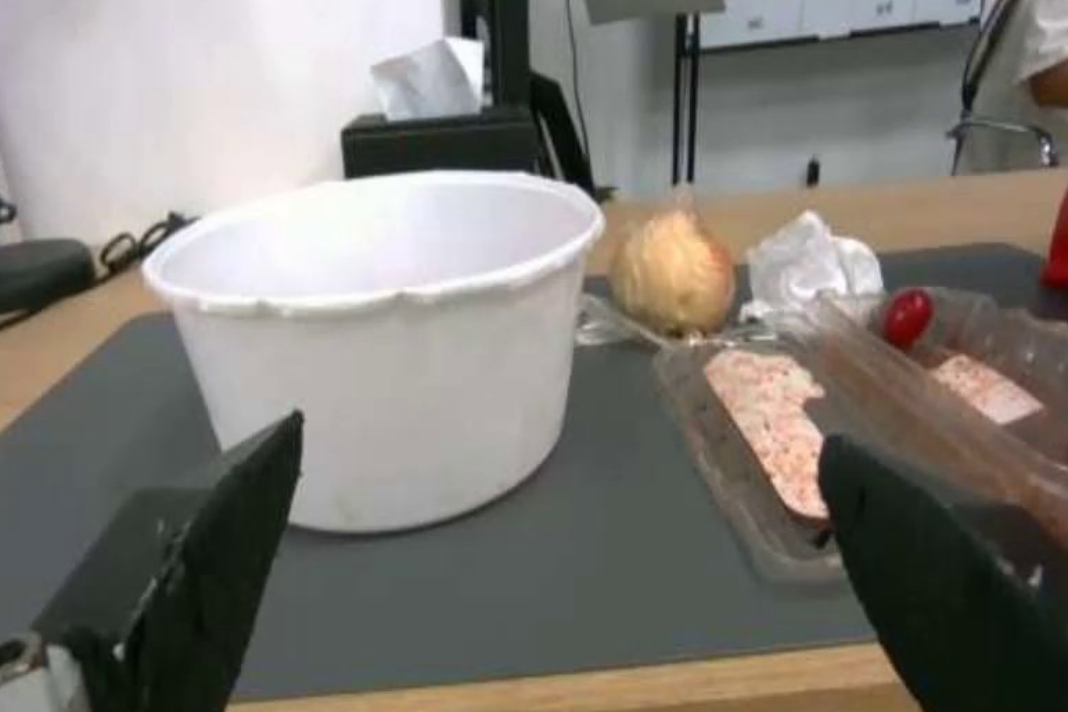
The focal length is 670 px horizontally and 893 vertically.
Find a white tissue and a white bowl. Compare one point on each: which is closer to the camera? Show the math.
White tissue: at (435, 81), depth ≈ 72.3 cm
White bowl: at (398, 309), depth ≈ 26.4 cm
Compare the depths: 26.4 < 72.3
Answer: white bowl
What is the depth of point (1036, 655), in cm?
7.8
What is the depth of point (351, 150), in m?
0.697
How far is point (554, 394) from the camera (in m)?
0.340
